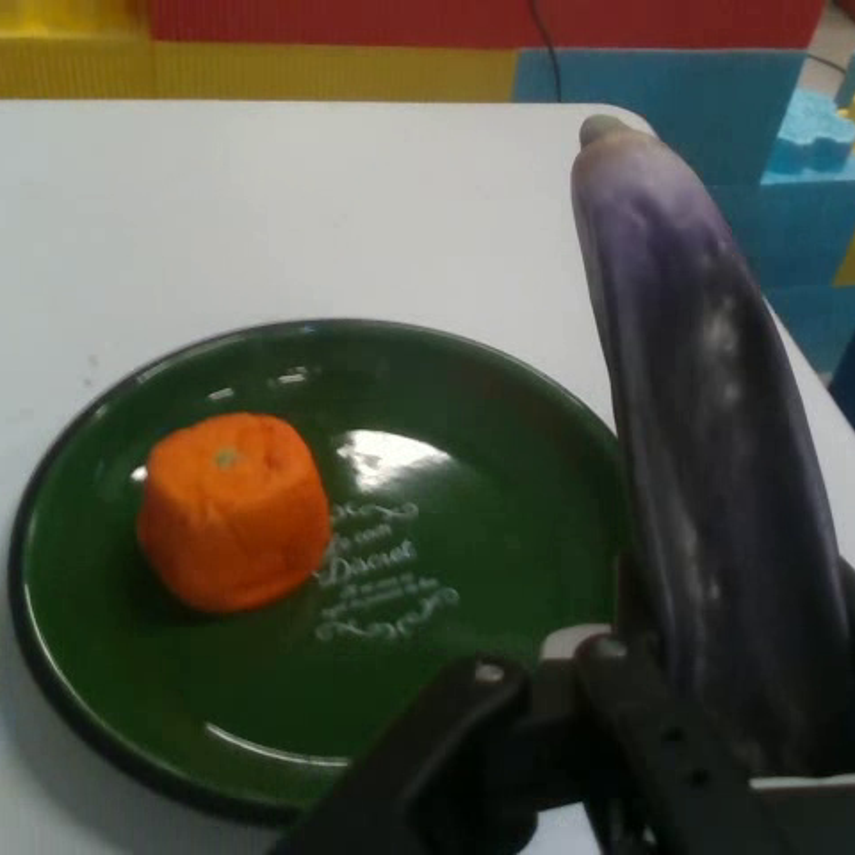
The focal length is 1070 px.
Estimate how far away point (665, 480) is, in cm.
16.2
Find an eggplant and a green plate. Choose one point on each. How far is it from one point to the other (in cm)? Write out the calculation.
Eggplant: at (722, 481), depth ≈ 16.0 cm
Green plate: at (478, 535), depth ≈ 42.2 cm
Offset in the image plane ≈ 6.1 cm
Depth offset = 42.2 - 16.0 = 26.2 cm
Total distance = sqrt(offset in the image plane^2 + depth offset^2) = sqrt(6.1^2 + 26.2^2) = 26.9 cm
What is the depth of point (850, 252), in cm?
128.0
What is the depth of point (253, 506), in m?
0.356
